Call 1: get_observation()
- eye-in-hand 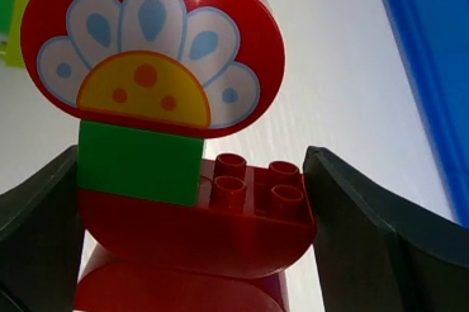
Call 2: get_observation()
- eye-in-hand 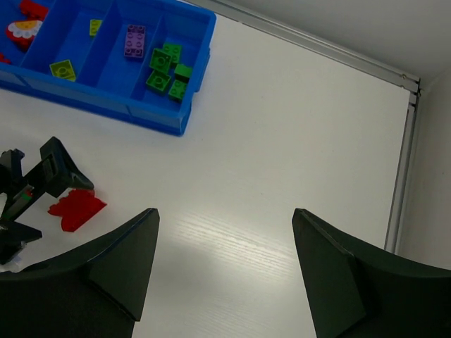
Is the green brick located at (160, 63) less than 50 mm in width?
Yep.
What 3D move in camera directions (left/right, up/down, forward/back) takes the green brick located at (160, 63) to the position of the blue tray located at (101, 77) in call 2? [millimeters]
Left 105 mm; down 20 mm; forward 9 mm.
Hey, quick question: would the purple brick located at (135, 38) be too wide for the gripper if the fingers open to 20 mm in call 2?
Yep.
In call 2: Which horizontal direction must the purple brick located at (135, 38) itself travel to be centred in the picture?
Right.
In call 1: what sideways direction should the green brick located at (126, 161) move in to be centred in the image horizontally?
Right.
